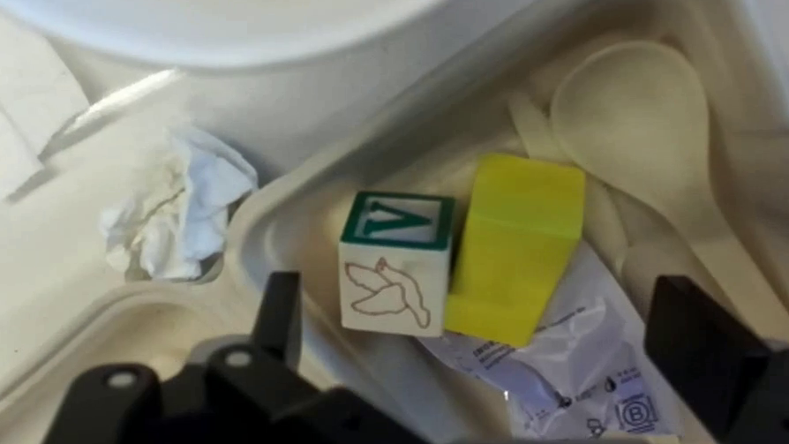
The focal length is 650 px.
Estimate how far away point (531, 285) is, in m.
0.171
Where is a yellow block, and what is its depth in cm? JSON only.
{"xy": [528, 193], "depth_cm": 16.8}
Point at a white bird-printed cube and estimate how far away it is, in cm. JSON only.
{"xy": [394, 244], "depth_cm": 16.4}
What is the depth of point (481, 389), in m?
0.213
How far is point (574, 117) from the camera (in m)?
0.175
